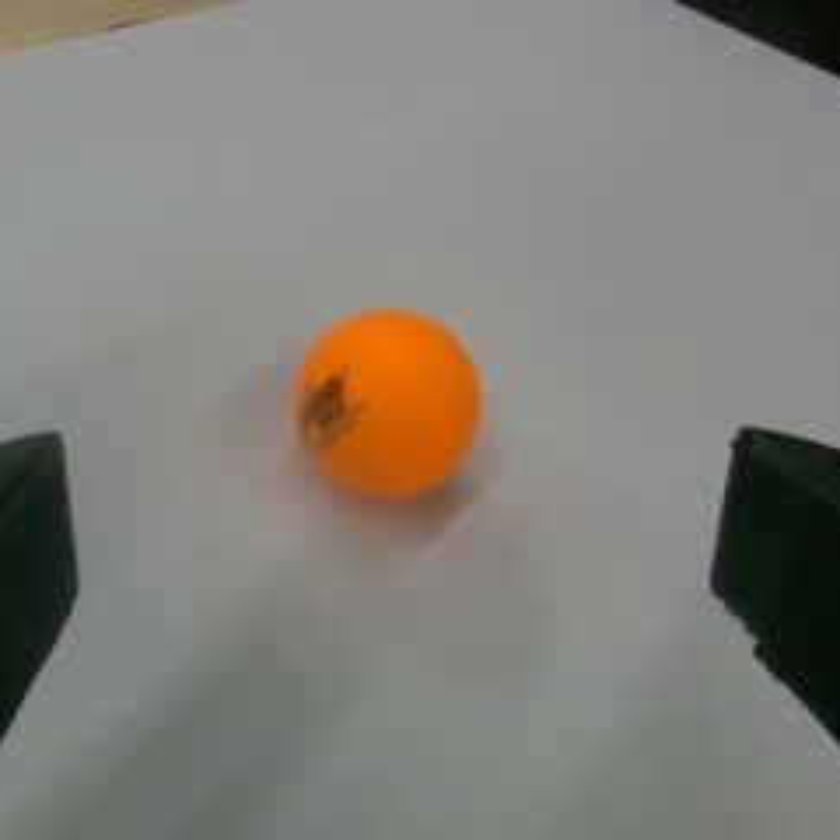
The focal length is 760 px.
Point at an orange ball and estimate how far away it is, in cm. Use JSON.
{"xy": [386, 393], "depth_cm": 14.5}
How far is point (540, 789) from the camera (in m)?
0.14
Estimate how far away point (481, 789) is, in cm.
13.4
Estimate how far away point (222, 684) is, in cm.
14.0
